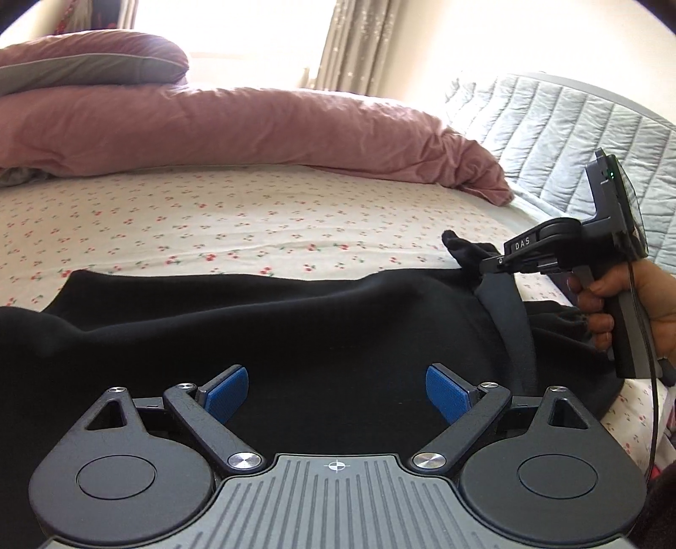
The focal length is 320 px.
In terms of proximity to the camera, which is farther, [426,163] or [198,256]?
[426,163]

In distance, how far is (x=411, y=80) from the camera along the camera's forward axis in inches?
76.71

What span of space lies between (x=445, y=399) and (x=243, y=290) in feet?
0.553

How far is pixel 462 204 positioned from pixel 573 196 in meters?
0.623

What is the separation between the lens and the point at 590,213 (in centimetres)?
84.3

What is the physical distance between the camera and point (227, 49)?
5.565ft

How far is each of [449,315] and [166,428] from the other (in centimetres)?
24.7

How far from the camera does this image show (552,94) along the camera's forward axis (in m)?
0.940

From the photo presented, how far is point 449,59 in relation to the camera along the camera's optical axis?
5.126ft

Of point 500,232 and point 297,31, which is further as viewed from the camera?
point 297,31

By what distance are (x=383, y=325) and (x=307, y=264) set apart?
115mm

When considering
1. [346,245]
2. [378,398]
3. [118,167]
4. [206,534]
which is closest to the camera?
[206,534]

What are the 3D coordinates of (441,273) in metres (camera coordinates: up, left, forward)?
(0.024, -0.119, 0.354)

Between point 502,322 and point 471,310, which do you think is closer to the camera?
point 502,322

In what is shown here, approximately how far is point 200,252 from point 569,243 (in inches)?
13.16

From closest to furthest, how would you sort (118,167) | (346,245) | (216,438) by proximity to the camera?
(216,438), (346,245), (118,167)

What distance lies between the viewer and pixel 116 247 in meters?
0.272

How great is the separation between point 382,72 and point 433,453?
2.813 metres

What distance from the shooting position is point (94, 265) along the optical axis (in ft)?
0.781

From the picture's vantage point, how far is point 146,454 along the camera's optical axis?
0.181 ft

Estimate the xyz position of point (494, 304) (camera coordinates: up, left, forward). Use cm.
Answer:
(-1.1, -15.5, 28.8)

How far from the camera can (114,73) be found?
395 mm

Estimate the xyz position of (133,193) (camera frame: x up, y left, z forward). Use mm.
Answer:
(149, 305, 380)
